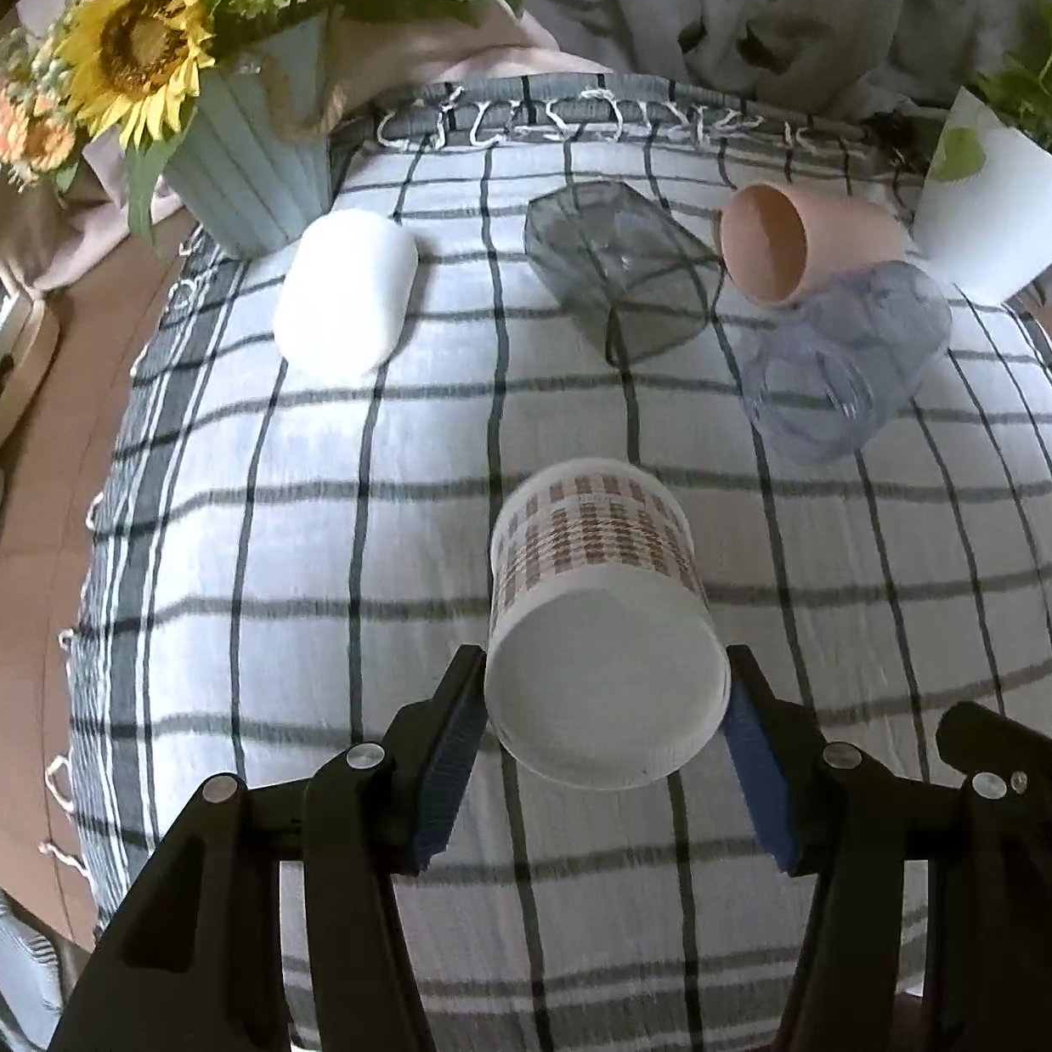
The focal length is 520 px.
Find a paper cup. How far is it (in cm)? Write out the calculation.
Position in the image: (606, 662)
Endpoints: (491, 619), (713, 629)
Span in the image = sqrt((713 - 491)**2 + (629 - 619)**2) = 222 px
True span ~ 4.1 cm
Depth = focal length * true span / span in the image = 520 * 4.1 / 222 = 9.6 cm
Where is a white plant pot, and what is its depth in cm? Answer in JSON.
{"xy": [992, 229], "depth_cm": 25.8}
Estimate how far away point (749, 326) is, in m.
0.270
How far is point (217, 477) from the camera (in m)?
0.208
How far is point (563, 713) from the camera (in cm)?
9.1
